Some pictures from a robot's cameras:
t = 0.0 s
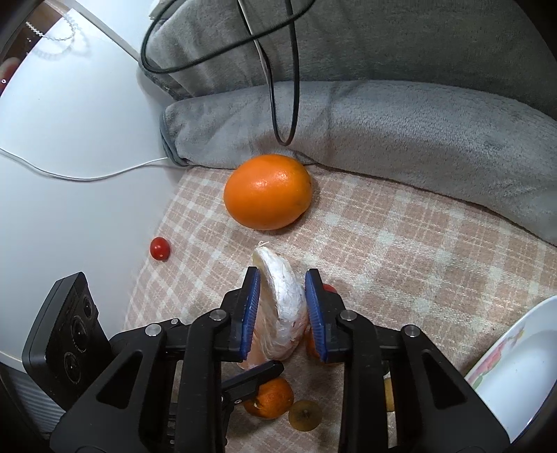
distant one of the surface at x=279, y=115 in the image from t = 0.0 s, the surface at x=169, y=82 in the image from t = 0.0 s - the surface at x=169, y=82 in the image from t = 0.0 s
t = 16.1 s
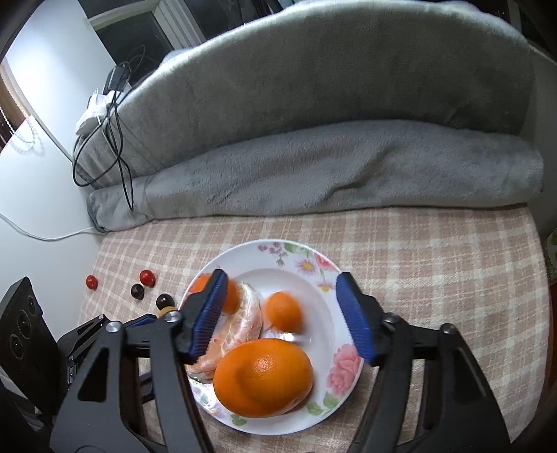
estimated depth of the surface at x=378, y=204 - 21.2 cm
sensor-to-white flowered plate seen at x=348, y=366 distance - 12.3 cm
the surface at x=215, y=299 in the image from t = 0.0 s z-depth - 20.4 cm
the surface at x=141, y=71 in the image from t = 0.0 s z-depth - 23.0 cm
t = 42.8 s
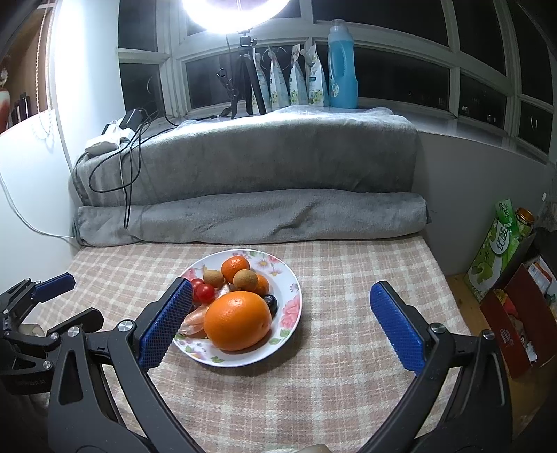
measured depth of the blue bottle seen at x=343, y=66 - 49.6 cm
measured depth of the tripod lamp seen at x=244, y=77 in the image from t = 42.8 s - 42.2 cm
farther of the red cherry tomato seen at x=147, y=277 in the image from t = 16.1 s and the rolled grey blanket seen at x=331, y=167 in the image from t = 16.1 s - the red cherry tomato
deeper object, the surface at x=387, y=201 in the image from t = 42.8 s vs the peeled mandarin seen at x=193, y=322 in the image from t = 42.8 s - the surface at x=387, y=201 in the image from t = 42.8 s
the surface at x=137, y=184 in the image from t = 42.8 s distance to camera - 39.5 cm
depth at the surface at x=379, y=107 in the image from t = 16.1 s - 17.6 cm
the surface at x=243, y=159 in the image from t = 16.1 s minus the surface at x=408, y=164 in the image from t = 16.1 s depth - 6.4 cm
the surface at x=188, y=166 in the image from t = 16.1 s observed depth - 26.9 cm
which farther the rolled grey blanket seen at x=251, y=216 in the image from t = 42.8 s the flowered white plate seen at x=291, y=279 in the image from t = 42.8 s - the rolled grey blanket
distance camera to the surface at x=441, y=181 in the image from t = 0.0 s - 12.5 cm
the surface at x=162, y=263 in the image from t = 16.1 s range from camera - 28.9 cm
